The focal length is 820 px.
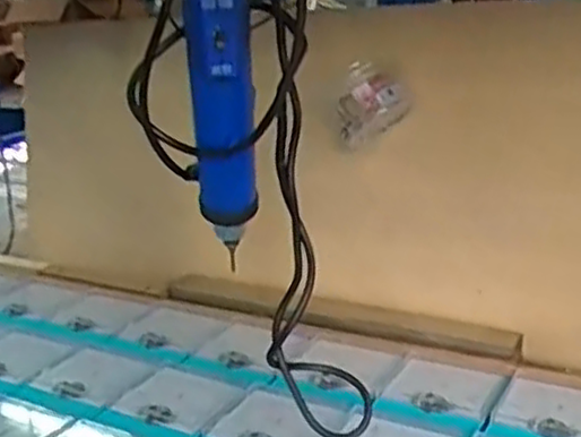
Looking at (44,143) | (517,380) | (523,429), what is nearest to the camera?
(523,429)

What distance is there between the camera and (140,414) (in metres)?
0.718

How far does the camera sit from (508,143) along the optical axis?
77.8 cm

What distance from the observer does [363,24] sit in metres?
0.766

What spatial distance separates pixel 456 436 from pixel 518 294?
18.7 cm

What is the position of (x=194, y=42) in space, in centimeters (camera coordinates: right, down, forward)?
(-5.7, -10.6, 49.6)

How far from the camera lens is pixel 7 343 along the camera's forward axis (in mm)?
880

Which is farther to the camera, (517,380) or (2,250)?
(2,250)

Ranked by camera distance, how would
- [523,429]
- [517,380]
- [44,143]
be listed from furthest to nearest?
[44,143] > [517,380] > [523,429]

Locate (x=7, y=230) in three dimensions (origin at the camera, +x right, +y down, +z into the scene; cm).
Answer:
(-38.6, 1.6, 114.3)

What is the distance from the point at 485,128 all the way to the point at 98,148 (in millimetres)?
648

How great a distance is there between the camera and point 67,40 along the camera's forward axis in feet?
3.687

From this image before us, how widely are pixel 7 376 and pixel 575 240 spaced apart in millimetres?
554

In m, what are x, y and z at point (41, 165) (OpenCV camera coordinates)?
(-0.339, -0.072, 1.136)

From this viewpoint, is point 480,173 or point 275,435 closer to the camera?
point 275,435

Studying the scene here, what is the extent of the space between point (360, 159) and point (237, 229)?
0.215 metres

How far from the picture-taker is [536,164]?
2.527 ft

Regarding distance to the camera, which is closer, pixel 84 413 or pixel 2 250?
pixel 84 413

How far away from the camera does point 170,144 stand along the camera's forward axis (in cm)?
56.1

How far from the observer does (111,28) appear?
121.4cm

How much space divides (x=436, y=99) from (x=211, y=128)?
30.8 cm

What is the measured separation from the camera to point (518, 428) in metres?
0.663

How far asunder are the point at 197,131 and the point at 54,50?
61.6 centimetres
